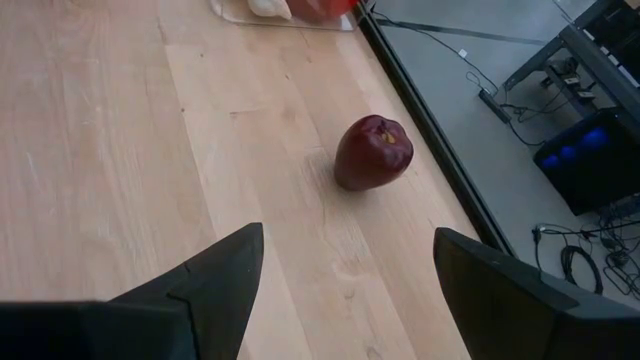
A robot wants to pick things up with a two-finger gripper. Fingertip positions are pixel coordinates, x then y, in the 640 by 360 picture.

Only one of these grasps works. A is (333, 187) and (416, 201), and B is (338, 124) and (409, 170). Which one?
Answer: B

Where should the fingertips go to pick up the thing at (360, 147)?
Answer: [[338, 125], [405, 185]]

